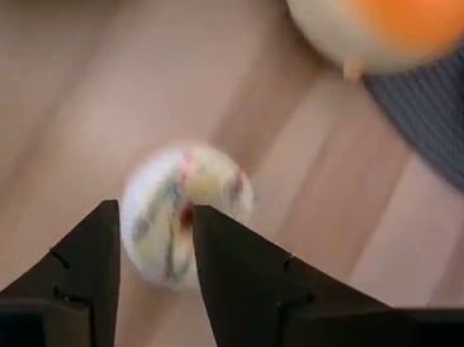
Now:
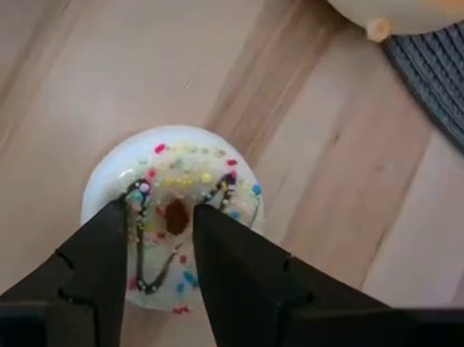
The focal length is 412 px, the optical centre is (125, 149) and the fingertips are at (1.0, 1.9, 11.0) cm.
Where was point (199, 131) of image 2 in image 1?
[205, 148]
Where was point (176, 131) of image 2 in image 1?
[186, 147]
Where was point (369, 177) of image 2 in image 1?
[353, 190]
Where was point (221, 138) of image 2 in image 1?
[224, 155]
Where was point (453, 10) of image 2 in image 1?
[414, 54]
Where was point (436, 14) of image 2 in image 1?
[400, 57]
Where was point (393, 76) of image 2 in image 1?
[375, 108]
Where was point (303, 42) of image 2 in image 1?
[292, 78]
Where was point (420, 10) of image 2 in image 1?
[386, 57]
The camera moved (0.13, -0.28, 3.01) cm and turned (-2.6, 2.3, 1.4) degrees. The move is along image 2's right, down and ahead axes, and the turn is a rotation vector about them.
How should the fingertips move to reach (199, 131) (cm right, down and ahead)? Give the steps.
Same point in image 1: (205, 148)
Lens distortion: small
With the camera's turn undone = (205, 148) rotated by (2.6, -2.3, -1.4) degrees = (188, 128)
Parallax in x = 188 − 199 = -11 px
Pixels from centre = 188 − 125 = 63 px
Depth = (focal length × move right − pixels from centre × move ahead) / parallax = (412 × 0.13 − 63 × 3.01) / (-11) = (53.56 − 189.63) / (-11) = -136.07 / (-11) = 12.4 cm
Right of the camera = (x − centre x) × depth / focal length = (199 − 125) × 12.4 / 412 = 2.2 cm
Down from the camera = (y − centre y) × depth / focal length = (131 − 149) × 12.4 / 412 = -0.5 cm
From the fingertips = (right, down, depth) − fingertips = (2.2, -0.5, 12.4) − (1.0, 1.9, 11.0) = (1.2, -2.4, 1.4) cm
Would closing now pinch that exact spot? no
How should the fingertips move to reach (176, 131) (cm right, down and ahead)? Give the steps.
Same point in image 1: (186, 147)
Lens distortion: small
With the camera's turn undone = (186, 147) rotated by (2.6, -2.3, -1.4) degrees = (169, 127)
Parallax in x = 169 − 176 = -7 px, too small to triangulate
Estimated depth ≈ 11.4 cm
Right of the camera = (x − centre x) × depth / focal length = (176 − 125) × 11.4 / 412 = 1.4 cm
Down from the camera = (y − centre y) × depth / focal length = (131 − 149) × 11.4 / 412 = -0.5 cm
From the fingertips = (right, down, depth) − fingertips = (1.4, -0.5, 11.4) − (1.0, 1.9, 11.0) = (0.4, -2.4, 0.4) cm
Would closing now pinch that exact spot? no
